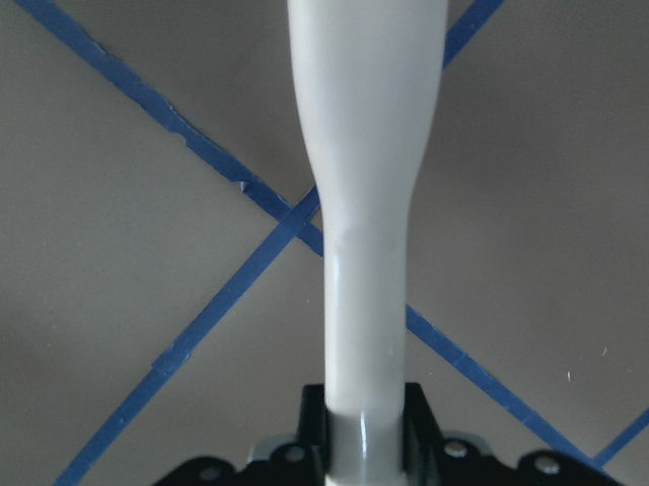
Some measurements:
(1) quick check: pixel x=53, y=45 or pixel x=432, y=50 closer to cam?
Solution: Pixel x=432, y=50
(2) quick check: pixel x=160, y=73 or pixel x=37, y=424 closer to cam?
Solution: Pixel x=160, y=73
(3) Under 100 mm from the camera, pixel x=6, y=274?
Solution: No
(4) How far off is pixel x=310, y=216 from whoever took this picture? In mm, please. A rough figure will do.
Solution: 221 mm
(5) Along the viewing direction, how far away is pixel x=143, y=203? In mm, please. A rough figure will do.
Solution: 208 mm
